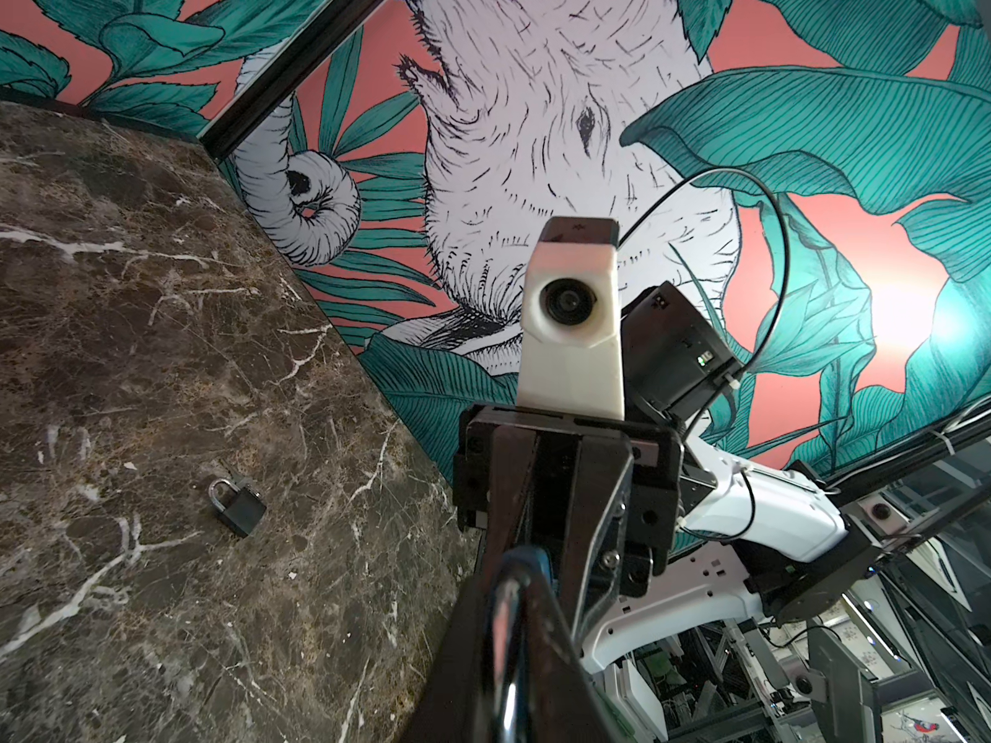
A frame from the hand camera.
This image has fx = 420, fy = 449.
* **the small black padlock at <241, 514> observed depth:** 35.9 cm
